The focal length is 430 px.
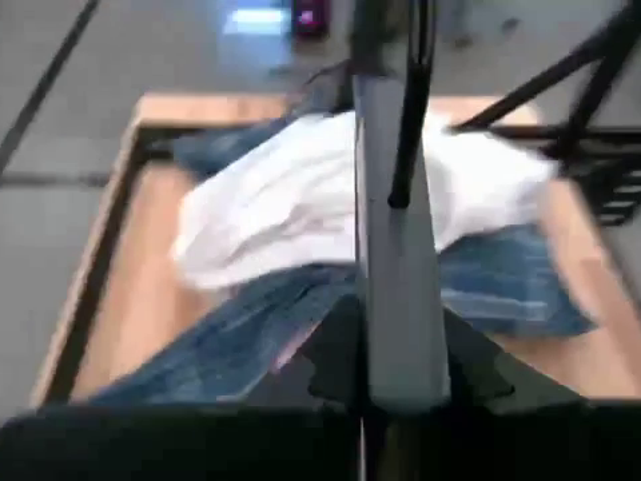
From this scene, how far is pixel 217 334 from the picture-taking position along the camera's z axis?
0.521 m

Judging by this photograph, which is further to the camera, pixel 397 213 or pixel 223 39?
pixel 223 39

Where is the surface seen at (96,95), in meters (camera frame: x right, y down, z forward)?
(-1.134, -0.736, 2.262)

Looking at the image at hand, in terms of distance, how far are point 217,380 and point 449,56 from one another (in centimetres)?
250.7

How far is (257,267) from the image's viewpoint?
0.546m

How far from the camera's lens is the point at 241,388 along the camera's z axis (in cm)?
48.7

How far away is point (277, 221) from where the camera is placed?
1.769 feet

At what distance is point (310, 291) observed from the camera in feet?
1.678

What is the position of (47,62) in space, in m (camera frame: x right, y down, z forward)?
(-1.484, -0.971, 2.437)

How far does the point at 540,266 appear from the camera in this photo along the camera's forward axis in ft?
1.594

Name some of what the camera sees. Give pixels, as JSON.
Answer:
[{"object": "thin dark wire", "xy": [414, 108]}, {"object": "dark grey hanger", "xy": [393, 254]}]

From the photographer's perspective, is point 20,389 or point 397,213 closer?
point 397,213

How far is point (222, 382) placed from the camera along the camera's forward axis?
0.489 metres

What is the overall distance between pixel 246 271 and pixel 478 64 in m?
2.390

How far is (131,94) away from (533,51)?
231.4 centimetres

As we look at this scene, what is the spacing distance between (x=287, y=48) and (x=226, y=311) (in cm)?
238.1

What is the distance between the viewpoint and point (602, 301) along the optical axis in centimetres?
58.7

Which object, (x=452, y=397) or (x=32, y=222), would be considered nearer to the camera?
(x=452, y=397)
